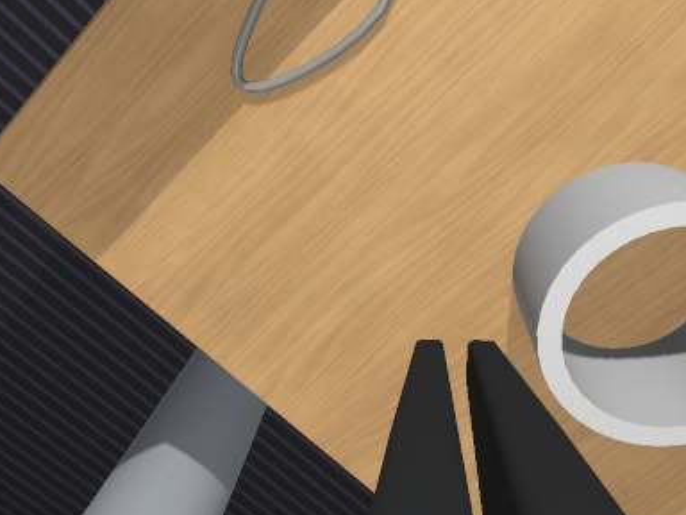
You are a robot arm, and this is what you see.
If you measured from the camera, would the surface at <592, 161> or the surface at <515, 335> be closer?
Answer: surface at <592, 161>
If you measured from the camera, would the surface at <220, 211> or the surface at <276, 56> be closer?
Answer: surface at <276, 56>
If you measured from the camera, would the surface at <318, 329> or the surface at <576, 2> be closer?
Answer: surface at <576, 2>
Compute the depth of the surface at <677, 487> in camera coordinates. In meters, please. A rough figure will do. Just the number.
Answer: 0.25
